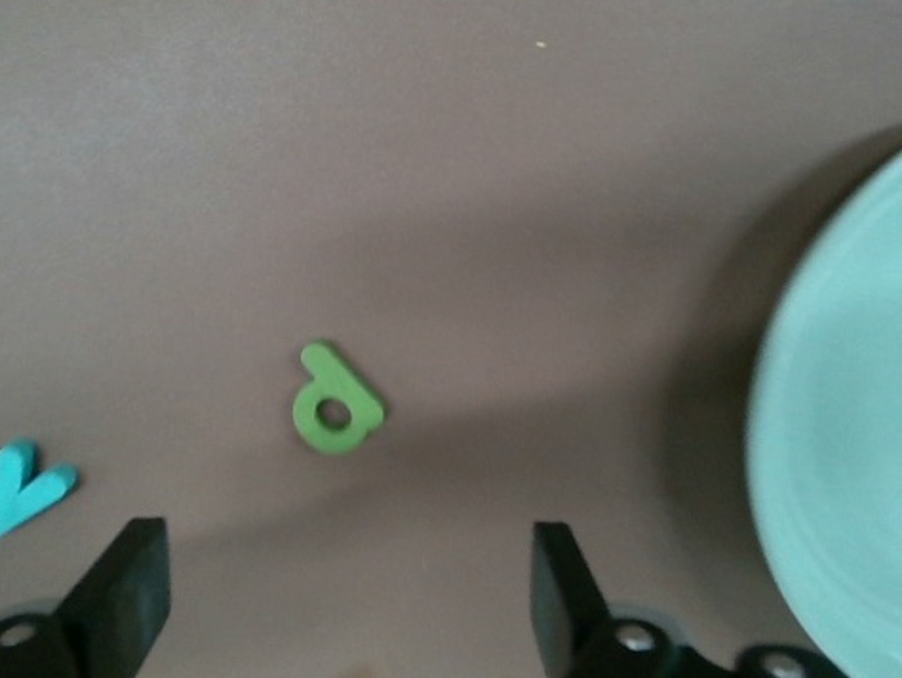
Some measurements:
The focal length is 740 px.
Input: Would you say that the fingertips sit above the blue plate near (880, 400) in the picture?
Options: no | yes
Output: no
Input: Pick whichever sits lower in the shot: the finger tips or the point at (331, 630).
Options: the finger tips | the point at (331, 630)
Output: the point at (331, 630)
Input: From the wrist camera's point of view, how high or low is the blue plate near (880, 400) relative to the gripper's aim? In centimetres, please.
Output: 1.6 centimetres up
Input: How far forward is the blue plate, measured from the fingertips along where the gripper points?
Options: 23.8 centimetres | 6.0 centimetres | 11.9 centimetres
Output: 6.0 centimetres
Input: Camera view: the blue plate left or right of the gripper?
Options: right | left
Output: right
